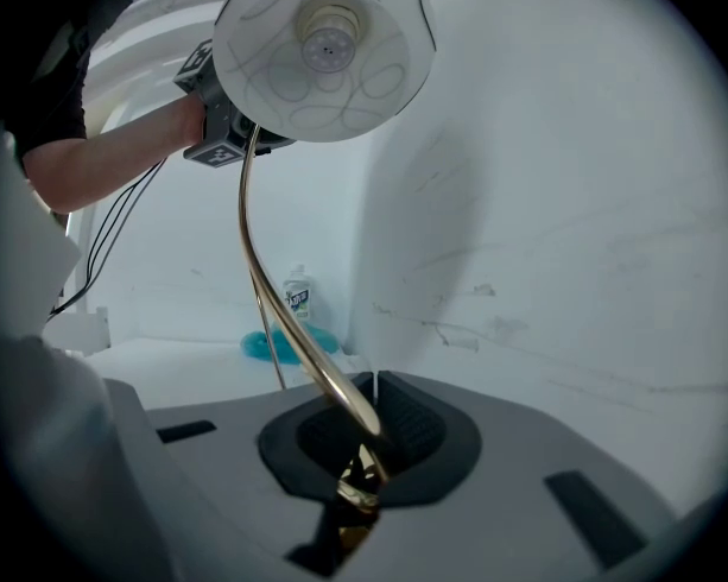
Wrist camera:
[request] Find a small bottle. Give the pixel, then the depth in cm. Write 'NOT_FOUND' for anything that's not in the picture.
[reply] 298,297, 39.9 cm
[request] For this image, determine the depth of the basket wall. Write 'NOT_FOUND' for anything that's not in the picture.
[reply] NOT_FOUND
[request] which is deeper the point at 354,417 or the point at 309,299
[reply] The point at 309,299
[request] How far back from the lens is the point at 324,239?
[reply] 44.3 cm
